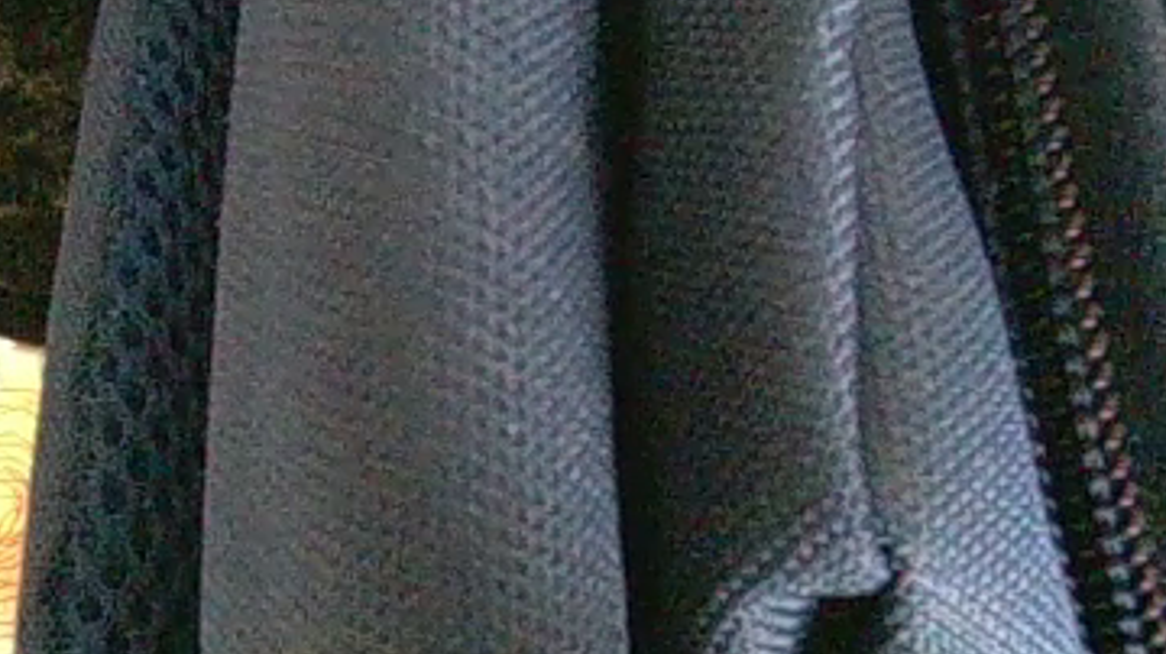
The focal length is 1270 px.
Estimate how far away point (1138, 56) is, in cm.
10.1
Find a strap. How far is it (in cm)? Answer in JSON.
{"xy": [419, 474], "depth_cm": 6.9}
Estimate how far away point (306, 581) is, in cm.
7.1
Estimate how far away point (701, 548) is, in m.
0.076
